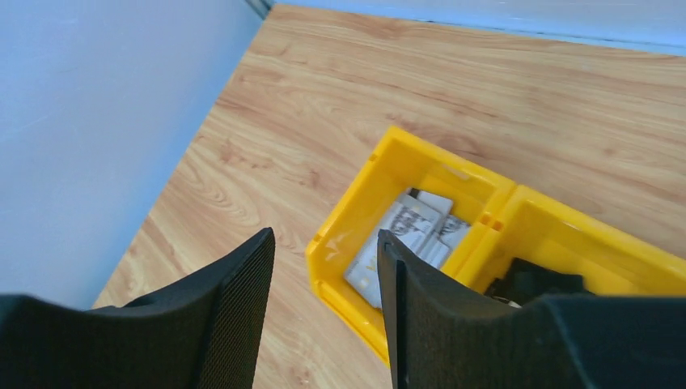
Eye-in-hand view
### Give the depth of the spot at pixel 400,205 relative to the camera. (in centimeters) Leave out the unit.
35.6

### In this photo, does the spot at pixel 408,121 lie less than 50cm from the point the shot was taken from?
yes

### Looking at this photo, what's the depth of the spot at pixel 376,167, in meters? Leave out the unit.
0.312

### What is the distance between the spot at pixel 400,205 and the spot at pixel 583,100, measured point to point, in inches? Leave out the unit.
7.6

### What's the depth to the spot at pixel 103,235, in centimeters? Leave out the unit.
58.9

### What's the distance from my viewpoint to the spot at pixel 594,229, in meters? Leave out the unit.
0.213

